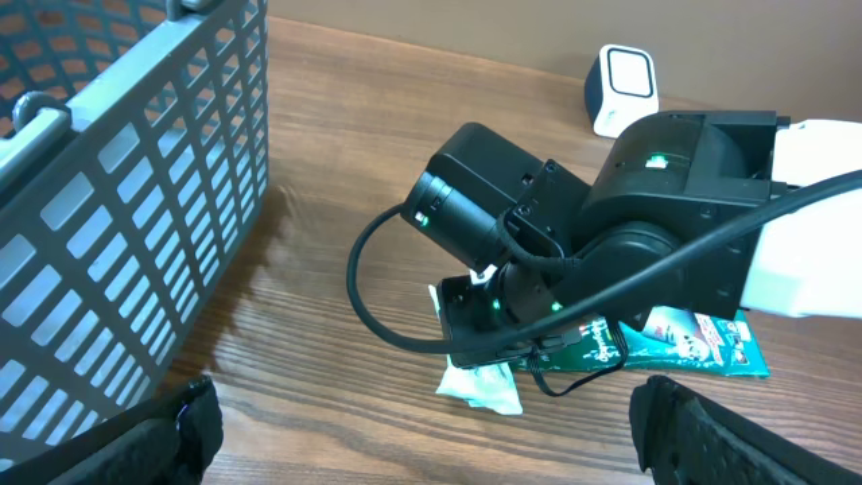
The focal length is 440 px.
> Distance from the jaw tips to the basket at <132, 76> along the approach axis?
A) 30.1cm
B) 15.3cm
B
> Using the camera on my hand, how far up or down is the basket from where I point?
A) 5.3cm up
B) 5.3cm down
A
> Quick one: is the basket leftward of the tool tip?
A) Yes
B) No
A
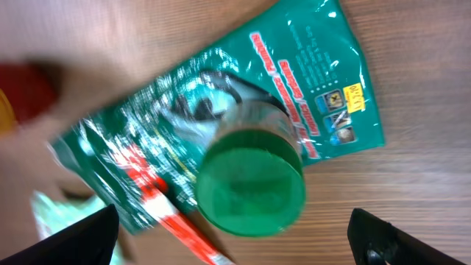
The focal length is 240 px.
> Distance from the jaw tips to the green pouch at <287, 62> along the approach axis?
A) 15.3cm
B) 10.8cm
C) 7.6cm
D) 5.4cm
B
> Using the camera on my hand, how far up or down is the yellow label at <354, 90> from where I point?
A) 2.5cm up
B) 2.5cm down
A
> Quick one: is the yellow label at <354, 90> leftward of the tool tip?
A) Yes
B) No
B
